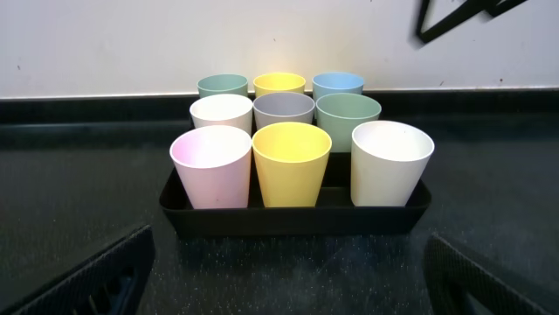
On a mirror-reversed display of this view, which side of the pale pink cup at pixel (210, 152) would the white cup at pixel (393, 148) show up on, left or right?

Left

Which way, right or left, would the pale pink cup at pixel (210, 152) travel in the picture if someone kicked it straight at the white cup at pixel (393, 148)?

Right

